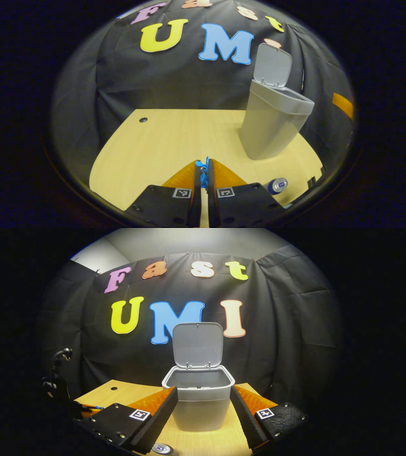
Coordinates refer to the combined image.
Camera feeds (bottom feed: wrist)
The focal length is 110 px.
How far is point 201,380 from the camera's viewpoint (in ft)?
1.42

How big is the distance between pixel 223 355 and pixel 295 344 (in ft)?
1.81

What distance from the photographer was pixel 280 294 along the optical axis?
0.59m

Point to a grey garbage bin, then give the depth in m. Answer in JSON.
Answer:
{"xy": [199, 400], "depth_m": 0.231}

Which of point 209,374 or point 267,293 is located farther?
point 267,293

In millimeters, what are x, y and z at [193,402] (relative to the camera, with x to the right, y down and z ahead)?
(-26, 177, 231)

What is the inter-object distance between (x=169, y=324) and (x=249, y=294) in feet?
2.07

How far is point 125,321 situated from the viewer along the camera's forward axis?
1.938 ft

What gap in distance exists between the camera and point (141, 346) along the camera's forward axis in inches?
24.55

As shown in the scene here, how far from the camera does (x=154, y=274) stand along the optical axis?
0.61 metres

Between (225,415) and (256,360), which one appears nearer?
(225,415)

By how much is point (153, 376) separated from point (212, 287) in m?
0.82

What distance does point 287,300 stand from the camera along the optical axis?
1.790ft

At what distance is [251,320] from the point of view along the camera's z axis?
27.44 inches

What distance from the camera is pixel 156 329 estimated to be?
24.74 inches

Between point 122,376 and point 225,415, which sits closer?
point 225,415

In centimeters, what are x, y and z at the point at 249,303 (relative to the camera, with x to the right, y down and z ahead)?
(34.0, -32.5, 68.8)

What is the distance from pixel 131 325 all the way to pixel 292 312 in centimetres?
114.7
